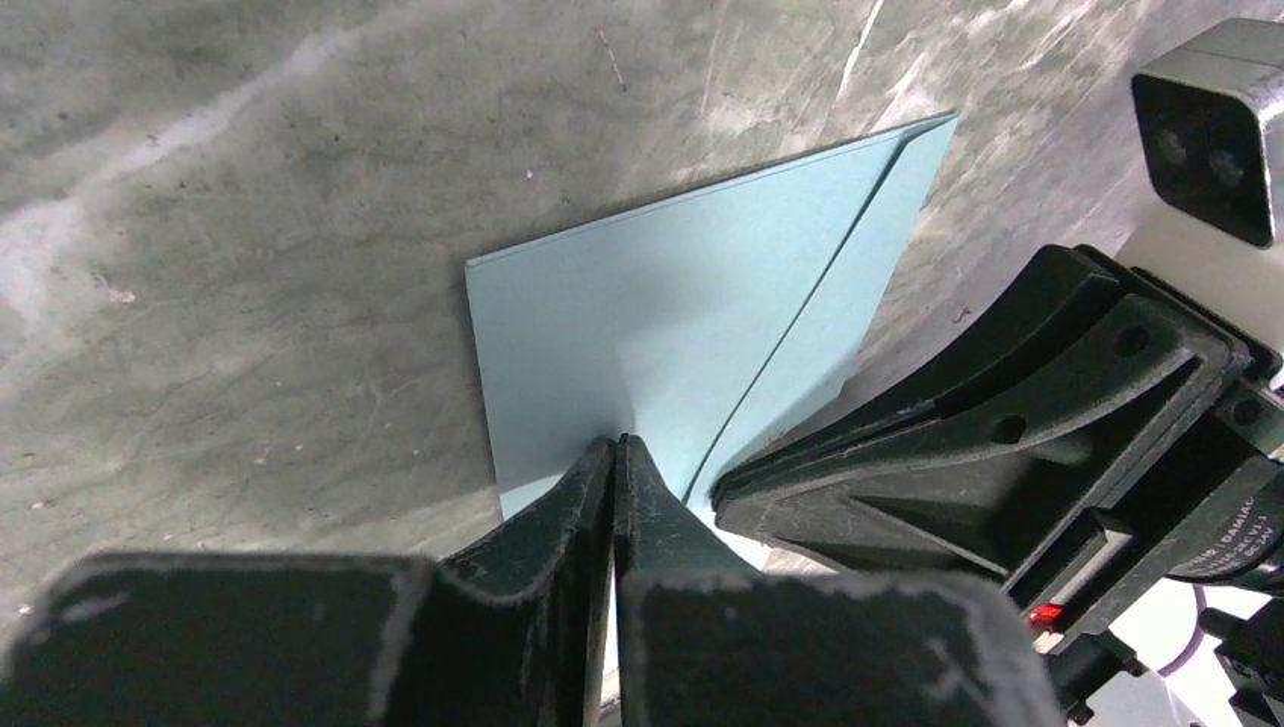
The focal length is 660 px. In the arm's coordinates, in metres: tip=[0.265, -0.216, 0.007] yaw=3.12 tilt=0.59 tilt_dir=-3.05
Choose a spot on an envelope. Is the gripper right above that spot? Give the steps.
Envelope: at (671, 318)
Going straight down, the gripper lands at: (609, 439)
Error right in the picture ≈ 0.014 m
Error up in the picture ≈ 0.031 m
Picture right, in the arm's axes = (cos(yaw), sin(yaw)) = (cos(3.12), sin(3.12)) = (-1.000, 0.022)
Picture up, in the arm's axes = (-sin(yaw), cos(yaw)) = (-0.022, -1.000)
Move = error right × picture right + error up × picture up = 0.014 × (-1.000, 0.022) + 0.031 × (-0.022, -1.000) = (-0.015, -0.031) m
Goal = tip + move = (0.265, -0.216) + (-0.015, -0.031) = (0.250, -0.247) m
Length of the move = √((-0.015)² + (-0.031)²) = 0.034 m
Lined up (within 0.02 m)? 0.034 ≥ 0.02, so no
